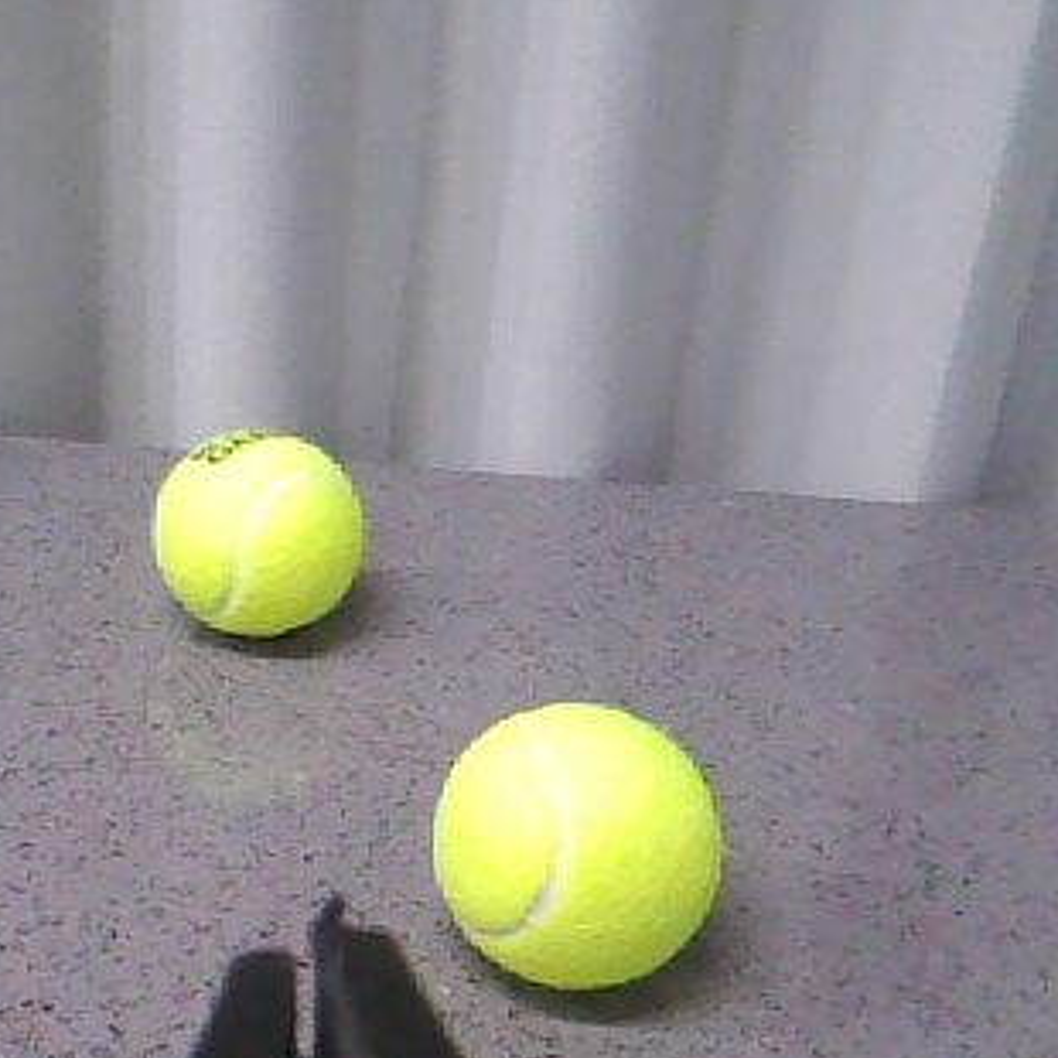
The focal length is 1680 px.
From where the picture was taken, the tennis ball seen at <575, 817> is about 36.9 cm away.
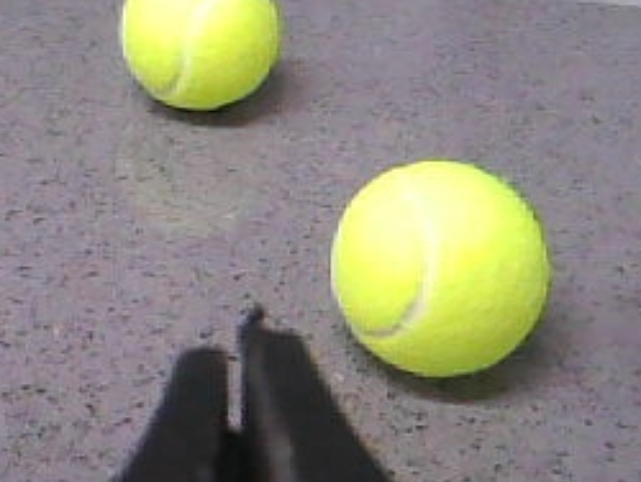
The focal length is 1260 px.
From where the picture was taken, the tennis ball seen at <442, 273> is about 36.6 cm away.
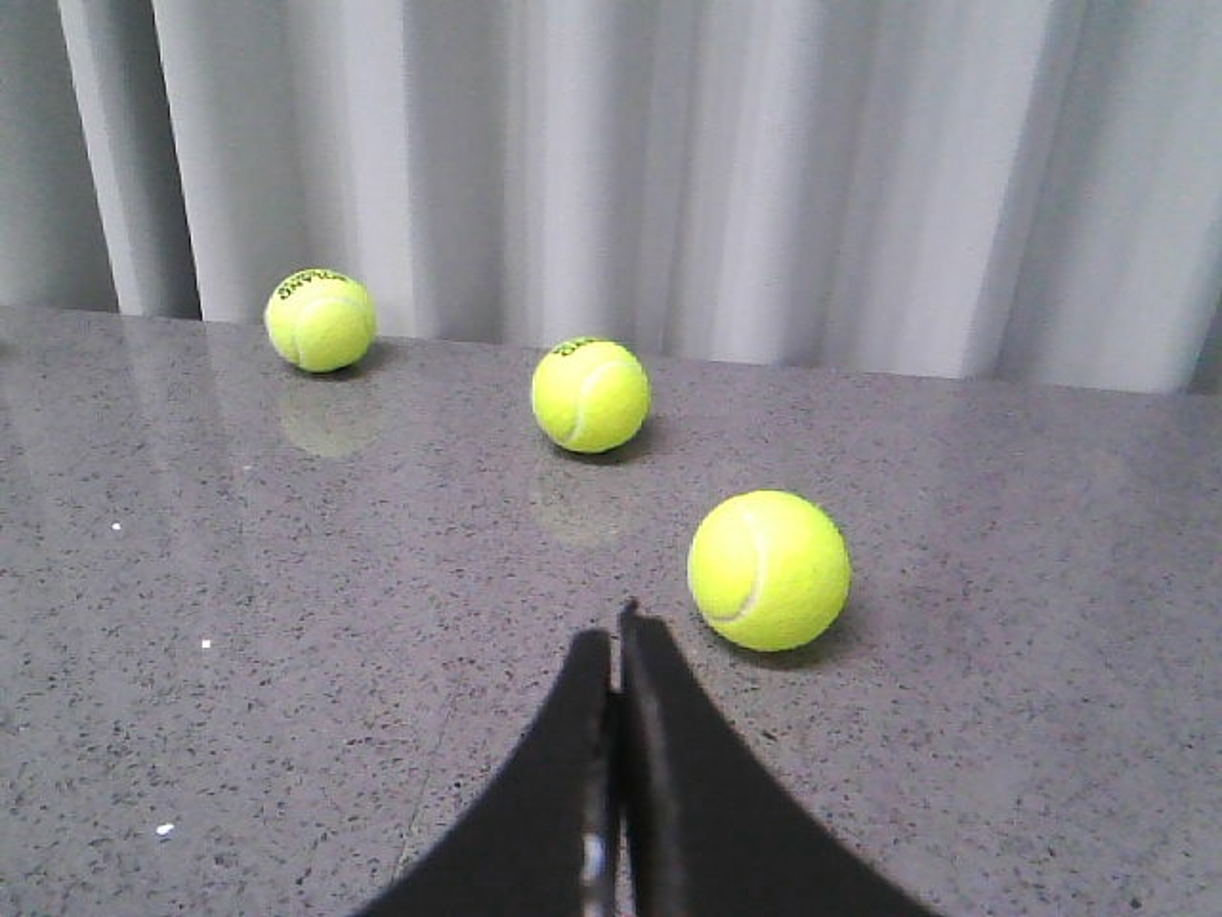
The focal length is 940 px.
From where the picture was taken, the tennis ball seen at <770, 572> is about 36.6 cm away.
